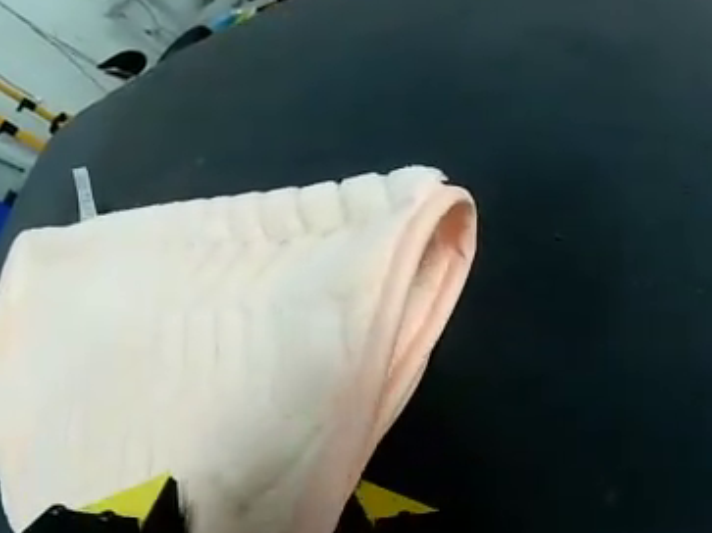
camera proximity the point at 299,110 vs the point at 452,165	the point at 452,165
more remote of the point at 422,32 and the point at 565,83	the point at 422,32
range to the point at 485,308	4.6 inches
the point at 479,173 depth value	5.4 inches
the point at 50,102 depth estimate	61.8 inches
